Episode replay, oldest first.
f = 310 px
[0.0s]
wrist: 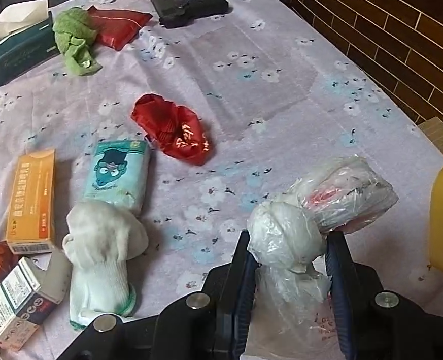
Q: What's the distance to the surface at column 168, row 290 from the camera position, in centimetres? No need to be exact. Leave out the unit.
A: 23
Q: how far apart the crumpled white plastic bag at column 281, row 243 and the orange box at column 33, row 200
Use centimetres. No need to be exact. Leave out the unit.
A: 25
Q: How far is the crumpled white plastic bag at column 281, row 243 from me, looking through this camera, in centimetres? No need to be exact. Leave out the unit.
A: 10
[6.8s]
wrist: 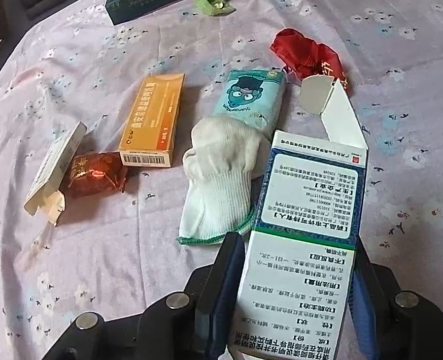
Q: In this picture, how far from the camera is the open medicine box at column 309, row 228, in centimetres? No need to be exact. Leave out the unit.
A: 9
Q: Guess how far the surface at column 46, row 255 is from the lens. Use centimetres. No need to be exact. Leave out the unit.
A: 27
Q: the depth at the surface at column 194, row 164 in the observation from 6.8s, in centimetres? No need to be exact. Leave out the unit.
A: 22
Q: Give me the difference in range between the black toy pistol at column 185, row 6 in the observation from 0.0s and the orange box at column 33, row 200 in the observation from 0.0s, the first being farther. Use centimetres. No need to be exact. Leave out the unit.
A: 19
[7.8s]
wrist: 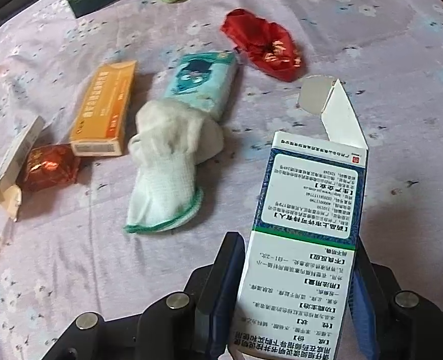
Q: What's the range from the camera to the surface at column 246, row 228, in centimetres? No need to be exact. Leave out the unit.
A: 21
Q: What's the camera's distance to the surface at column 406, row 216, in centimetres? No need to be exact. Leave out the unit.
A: 18
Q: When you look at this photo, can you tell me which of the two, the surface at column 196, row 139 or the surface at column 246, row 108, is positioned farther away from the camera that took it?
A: surface at column 246, row 108
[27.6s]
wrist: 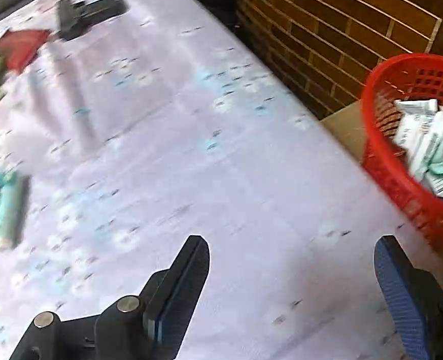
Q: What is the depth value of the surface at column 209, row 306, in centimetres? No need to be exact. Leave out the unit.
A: 20
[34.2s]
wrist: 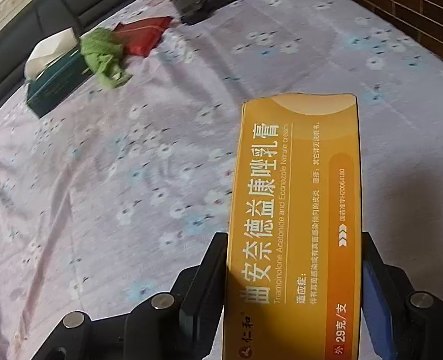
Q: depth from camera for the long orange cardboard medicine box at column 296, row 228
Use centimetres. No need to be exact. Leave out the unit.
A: 10
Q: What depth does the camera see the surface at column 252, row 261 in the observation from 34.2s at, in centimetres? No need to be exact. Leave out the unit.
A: 10
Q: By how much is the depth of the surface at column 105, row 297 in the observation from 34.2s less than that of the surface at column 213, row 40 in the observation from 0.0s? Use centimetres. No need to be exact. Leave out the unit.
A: 16
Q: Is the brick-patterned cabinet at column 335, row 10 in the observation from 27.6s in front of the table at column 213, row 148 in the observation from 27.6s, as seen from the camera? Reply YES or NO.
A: NO.
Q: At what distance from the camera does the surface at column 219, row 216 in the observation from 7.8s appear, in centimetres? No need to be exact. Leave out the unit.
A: 21
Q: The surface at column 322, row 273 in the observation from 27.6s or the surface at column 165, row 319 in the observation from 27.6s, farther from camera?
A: surface at column 322, row 273 in the observation from 27.6s
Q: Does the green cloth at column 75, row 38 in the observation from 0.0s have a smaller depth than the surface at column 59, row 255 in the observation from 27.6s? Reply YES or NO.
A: NO.
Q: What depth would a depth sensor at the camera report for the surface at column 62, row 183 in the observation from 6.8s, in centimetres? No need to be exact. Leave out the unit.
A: 26
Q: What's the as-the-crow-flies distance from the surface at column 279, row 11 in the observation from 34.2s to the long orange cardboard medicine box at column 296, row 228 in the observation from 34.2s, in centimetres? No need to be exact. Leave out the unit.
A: 37
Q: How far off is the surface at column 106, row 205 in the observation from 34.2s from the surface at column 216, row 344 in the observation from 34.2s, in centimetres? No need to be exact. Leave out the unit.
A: 18
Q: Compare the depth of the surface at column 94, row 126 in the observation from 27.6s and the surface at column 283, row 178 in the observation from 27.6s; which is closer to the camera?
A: surface at column 283, row 178 in the observation from 27.6s
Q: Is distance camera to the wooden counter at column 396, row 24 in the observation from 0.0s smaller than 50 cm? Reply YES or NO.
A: NO.
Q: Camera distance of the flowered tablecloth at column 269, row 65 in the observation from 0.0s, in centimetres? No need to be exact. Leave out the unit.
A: 37
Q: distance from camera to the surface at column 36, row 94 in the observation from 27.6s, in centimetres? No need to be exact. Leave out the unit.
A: 34
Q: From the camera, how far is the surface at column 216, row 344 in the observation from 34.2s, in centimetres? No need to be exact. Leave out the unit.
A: 20
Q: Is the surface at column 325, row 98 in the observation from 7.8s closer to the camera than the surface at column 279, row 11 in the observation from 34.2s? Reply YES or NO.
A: YES.
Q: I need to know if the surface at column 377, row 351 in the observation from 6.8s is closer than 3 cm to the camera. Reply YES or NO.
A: NO.
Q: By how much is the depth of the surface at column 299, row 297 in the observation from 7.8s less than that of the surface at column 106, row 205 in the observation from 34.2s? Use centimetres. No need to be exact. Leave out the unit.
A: 23
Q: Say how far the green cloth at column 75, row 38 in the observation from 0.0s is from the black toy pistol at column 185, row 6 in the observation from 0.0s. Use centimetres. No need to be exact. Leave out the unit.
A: 18
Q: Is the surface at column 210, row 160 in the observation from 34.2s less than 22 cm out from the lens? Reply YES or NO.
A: NO.
